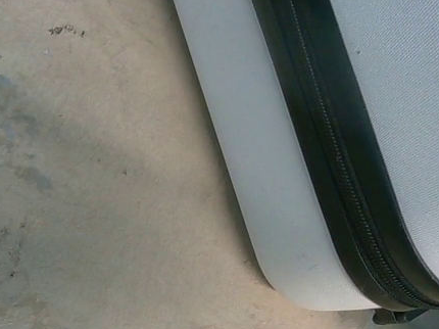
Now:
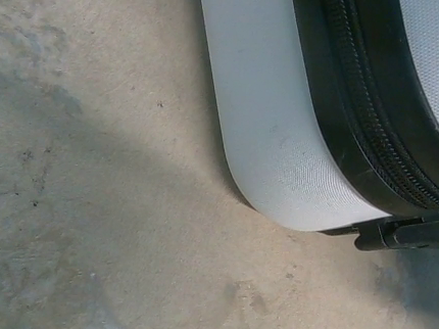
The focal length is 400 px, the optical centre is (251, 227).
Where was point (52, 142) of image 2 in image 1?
[26, 218]
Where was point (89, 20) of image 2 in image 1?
[57, 105]
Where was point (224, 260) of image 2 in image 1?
[188, 307]
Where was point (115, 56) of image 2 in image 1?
[82, 134]
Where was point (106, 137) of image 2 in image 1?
[75, 207]
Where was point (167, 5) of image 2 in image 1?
[129, 81]
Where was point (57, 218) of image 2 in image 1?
[32, 285]
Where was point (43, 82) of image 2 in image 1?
[17, 165]
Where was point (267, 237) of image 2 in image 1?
[230, 282]
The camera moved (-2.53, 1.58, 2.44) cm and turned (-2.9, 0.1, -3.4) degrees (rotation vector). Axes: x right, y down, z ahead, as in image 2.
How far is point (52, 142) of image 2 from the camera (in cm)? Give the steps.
Match in image 1: (26, 218)
Lens distortion: small
Corrected for the turn = (26, 218) rotated by (2.9, -0.1, 3.4) degrees = (26, 184)
Shift in y = 184 − 142 = 42 px
Pixels from centre = 184 − 227 = -43 px
Depth = (focal length × move down − pixels from centre × move ahead) ÷ shift = (400 × 1.58 − (-43) × 2.44) ÷ 42 = (632 − (-104.92)) ÷ 42 = 736.92 ÷ 42 = 17.5 cm
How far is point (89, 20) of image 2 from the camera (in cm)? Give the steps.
Match in image 1: (57, 105)
Lens distortion: small
Corrected for the turn = (57, 105) rotated by (2.9, -0.1, 3.4) degrees = (61, 71)
Shift in y = 71 − 20 = 51 px
Pixels from centre = 71 − 227 = -156 px
Depth = (focal length × move down − pixels from centre × move ahead) ÷ shift = (400 × 1.58 − (-156) × 2.44) ÷ 51 = (632 − (-380.64)) ÷ 51 = 1012.64 ÷ 51 = 19.9 cm
